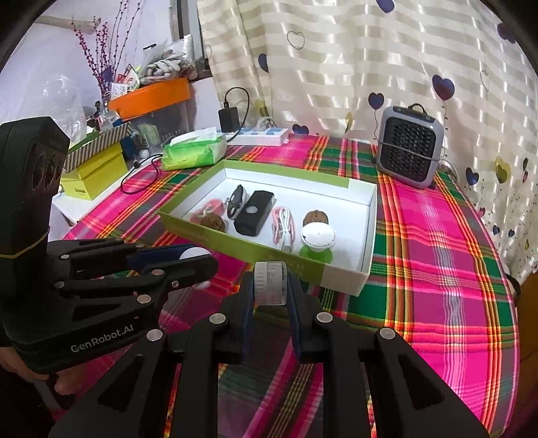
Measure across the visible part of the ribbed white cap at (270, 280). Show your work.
Actual size ≈ 2.7 cm
Endpoints: (270, 261), (270, 306)
Apparent size = 306 - 261 = 45 px
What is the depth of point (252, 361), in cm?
13.5
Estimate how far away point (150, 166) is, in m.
0.456
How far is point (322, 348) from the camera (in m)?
0.066
